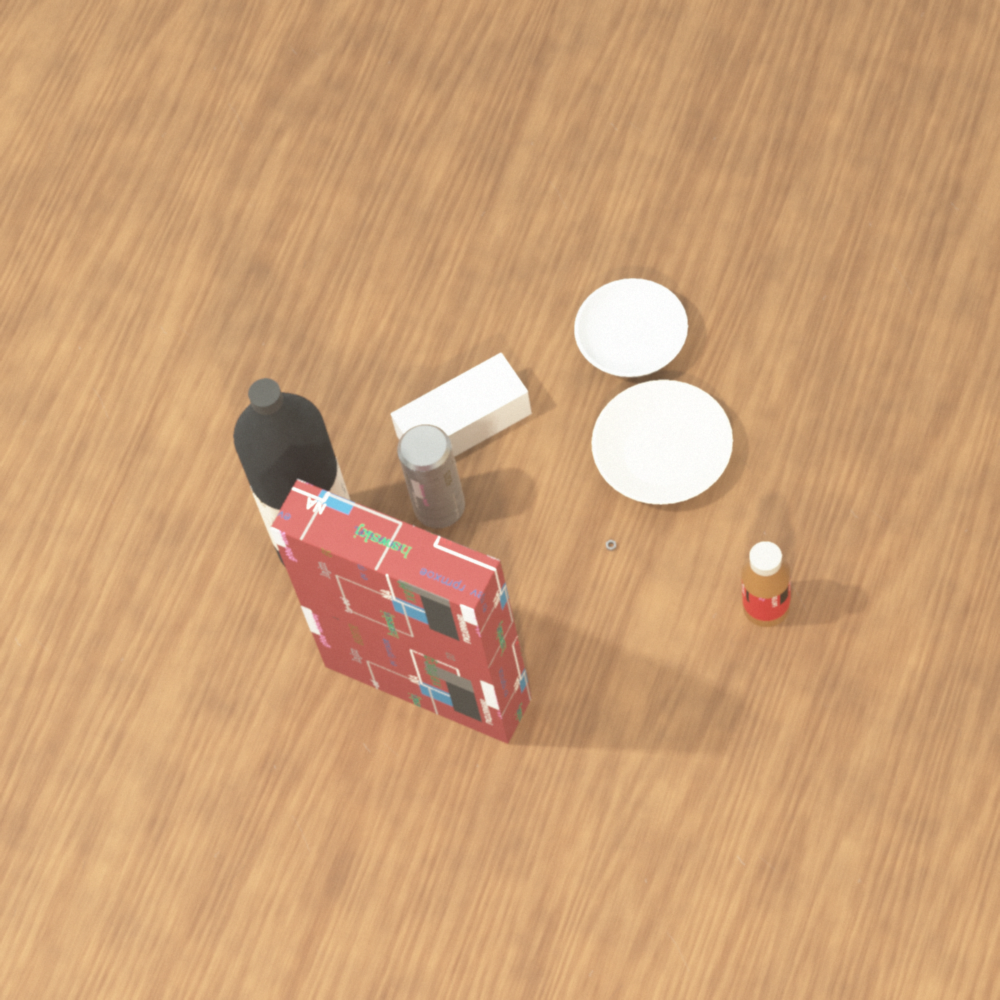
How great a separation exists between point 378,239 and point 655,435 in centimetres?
39.3

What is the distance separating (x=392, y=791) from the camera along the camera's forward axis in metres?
2.517

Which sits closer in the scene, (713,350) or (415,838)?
(415,838)

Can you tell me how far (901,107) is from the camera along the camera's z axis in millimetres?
2822

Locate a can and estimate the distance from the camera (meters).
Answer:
(431, 475), 2.536 meters

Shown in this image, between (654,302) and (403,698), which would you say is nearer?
(403,698)

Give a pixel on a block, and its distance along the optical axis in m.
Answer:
[470,405], 2.650 m

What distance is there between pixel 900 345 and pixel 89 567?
0.871m

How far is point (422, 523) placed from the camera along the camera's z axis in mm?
2642

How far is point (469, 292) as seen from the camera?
2.768 meters

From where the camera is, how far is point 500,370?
8.746 ft

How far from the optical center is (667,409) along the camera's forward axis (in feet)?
8.762

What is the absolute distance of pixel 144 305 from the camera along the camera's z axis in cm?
280.2

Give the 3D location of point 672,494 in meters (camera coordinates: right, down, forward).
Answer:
(0.175, -0.006, 2.616)

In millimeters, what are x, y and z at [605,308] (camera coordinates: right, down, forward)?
(111, -202, 2729)

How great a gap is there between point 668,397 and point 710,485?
11.6 cm

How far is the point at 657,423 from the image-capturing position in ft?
8.755

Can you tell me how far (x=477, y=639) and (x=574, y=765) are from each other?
26.0 cm

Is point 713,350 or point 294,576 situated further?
point 713,350
